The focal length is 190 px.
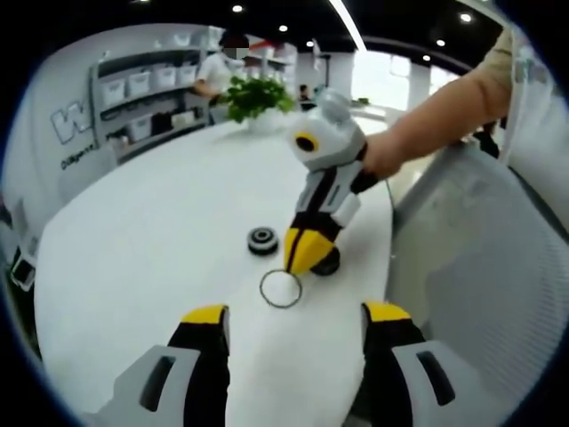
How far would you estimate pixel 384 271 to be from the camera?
0.22 m

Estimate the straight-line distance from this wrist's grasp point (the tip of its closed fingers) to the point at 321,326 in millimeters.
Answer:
81

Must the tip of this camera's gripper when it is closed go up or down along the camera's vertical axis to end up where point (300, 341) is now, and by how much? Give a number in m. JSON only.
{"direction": "down", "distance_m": 0.062}

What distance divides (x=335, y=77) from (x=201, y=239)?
5437mm

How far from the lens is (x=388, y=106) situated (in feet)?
12.51

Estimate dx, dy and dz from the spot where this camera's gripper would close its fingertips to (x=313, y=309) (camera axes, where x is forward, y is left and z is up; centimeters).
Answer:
(7.2, -2.0, -3.9)

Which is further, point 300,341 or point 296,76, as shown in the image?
point 296,76

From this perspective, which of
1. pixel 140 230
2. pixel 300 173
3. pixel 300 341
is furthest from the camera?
pixel 300 173

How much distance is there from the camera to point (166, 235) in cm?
27.5

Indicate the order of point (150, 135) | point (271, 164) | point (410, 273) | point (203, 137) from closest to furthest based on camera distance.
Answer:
point (410, 273) < point (271, 164) < point (203, 137) < point (150, 135)

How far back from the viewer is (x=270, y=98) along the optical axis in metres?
0.70

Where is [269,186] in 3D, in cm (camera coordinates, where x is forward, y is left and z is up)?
(40.2, 4.6, 7.1)

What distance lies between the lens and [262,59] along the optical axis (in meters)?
2.40

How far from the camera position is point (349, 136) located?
17.4 centimetres

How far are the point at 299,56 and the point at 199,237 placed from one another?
5.47 meters

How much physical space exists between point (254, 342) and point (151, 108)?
2.76m

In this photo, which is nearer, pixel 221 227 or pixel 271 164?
pixel 221 227

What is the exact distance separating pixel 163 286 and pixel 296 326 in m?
0.18

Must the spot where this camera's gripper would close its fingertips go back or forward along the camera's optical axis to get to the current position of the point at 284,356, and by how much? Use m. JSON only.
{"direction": "forward", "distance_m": 0.030}

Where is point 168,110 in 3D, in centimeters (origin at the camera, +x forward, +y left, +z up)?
(185.2, 166.1, 146.7)

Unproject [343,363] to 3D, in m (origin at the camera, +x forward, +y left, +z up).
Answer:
(0.137, -0.050, -0.138)

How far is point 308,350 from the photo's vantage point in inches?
5.91

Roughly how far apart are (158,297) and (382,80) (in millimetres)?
5536

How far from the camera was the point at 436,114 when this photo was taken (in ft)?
0.58

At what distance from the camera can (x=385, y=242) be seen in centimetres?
26.7

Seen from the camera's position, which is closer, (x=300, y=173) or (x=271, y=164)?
(x=300, y=173)

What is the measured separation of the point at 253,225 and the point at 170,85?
2.23m
